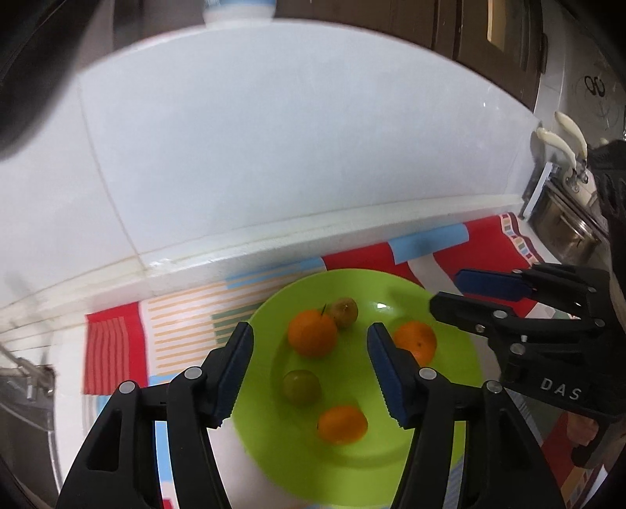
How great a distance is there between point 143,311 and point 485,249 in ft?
1.519

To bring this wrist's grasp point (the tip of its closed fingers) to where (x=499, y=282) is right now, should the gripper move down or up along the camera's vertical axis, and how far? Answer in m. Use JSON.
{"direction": "up", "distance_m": 0.024}

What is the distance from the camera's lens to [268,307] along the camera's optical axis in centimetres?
20.8

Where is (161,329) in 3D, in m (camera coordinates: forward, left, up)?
(0.199, 0.146, -0.062)

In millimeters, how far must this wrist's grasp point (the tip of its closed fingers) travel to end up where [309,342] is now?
45

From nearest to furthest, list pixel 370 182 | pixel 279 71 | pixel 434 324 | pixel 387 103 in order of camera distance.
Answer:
pixel 279 71 < pixel 387 103 < pixel 434 324 < pixel 370 182

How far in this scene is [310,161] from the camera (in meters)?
0.197

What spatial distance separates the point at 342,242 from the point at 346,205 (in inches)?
1.58

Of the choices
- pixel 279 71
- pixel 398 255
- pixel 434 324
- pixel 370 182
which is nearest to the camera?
pixel 279 71

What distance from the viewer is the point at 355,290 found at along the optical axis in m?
0.232

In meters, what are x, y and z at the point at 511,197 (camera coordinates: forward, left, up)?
(0.358, -0.424, 0.143)

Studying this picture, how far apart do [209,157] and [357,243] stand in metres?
0.179

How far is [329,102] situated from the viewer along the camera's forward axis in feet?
0.527

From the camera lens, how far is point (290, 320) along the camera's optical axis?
0.208m

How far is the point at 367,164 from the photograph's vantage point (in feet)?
0.713

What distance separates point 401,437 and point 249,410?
11.9 centimetres

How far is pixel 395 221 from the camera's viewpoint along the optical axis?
0.885ft

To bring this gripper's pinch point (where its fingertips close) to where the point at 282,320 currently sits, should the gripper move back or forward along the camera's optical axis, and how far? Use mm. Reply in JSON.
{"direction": "forward", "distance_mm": 75}

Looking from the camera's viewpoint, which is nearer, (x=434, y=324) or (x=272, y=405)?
(x=272, y=405)

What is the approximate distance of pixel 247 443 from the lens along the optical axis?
0.129 m

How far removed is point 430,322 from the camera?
0.678 feet

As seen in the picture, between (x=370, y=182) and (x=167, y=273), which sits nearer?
(x=167, y=273)

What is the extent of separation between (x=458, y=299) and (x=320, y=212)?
6.39 inches

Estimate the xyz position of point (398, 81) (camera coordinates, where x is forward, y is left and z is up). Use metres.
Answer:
(0.158, -0.079, 0.165)

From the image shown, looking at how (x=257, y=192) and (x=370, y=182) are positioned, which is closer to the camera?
(x=257, y=192)

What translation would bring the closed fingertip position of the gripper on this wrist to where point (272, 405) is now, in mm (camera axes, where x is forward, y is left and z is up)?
(26, 28, -69)

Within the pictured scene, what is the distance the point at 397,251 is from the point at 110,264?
32.2cm
